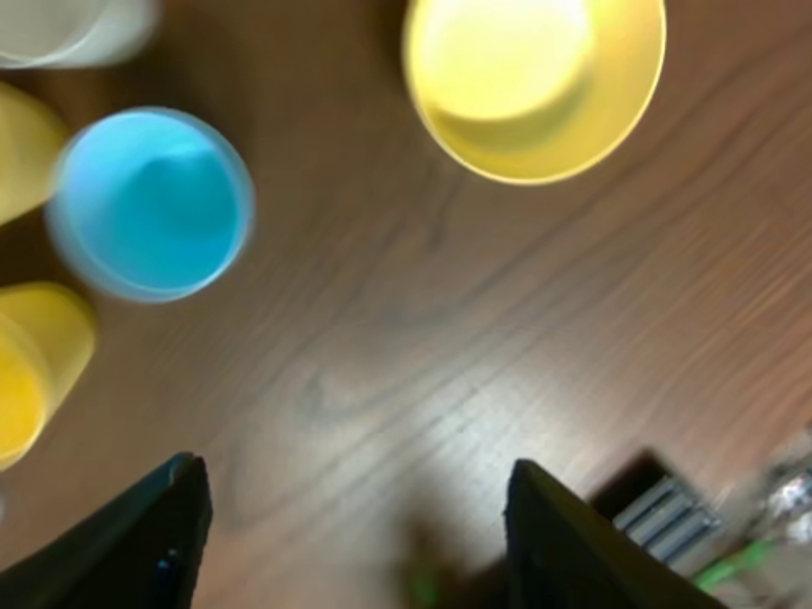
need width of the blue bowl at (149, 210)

The blue bowl at (149, 210): about 7.7 centimetres.

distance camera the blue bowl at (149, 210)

About 28.8 centimetres from the camera.

